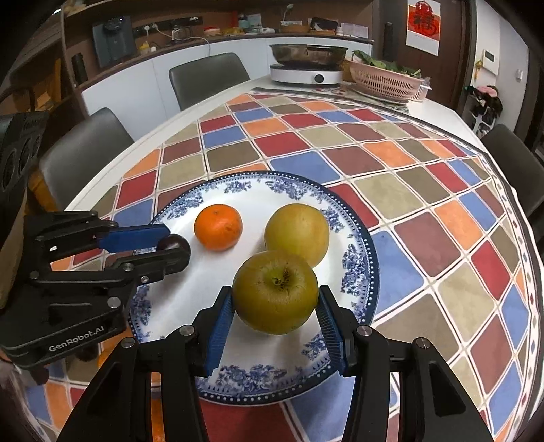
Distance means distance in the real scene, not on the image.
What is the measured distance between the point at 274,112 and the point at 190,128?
17.5 cm

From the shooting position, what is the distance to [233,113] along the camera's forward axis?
39.4 centimetres

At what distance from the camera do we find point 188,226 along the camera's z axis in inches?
7.60

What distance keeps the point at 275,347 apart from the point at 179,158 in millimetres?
296

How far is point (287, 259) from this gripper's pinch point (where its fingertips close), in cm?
3.0

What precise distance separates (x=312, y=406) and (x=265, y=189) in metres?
0.20

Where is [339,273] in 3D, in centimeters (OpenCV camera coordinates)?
(4.9, 3.0, 15.3)

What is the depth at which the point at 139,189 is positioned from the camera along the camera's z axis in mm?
252

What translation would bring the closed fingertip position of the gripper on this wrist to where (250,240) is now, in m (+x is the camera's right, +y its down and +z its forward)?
(-0.022, -0.031, 0.052)

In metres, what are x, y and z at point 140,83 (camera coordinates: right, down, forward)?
(-0.616, -0.691, 0.621)

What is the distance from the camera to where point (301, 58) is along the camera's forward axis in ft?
1.48

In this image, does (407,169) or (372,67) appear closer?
(407,169)

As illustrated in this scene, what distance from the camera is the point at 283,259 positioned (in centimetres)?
11.1

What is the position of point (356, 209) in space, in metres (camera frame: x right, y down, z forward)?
(0.084, -0.025, 0.202)

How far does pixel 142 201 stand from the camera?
0.766ft

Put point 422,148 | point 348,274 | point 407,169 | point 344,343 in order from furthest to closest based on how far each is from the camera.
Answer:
point 422,148 > point 407,169 > point 348,274 > point 344,343

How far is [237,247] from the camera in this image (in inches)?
7.02

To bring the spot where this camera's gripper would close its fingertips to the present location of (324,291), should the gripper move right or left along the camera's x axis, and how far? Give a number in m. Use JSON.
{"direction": "right", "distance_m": 0.025}

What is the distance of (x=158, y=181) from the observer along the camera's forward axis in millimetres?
257

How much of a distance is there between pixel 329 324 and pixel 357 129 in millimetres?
349

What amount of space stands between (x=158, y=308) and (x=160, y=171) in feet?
0.72

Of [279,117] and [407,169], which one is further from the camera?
[279,117]

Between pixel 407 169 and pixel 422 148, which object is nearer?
pixel 407 169

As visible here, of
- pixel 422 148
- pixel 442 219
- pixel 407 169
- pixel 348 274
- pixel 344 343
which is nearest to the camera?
pixel 344 343

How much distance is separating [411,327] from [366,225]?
0.10 meters

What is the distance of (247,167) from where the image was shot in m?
0.26

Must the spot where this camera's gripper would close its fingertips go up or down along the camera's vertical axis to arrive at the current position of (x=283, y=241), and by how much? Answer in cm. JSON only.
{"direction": "up", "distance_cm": 3.2}
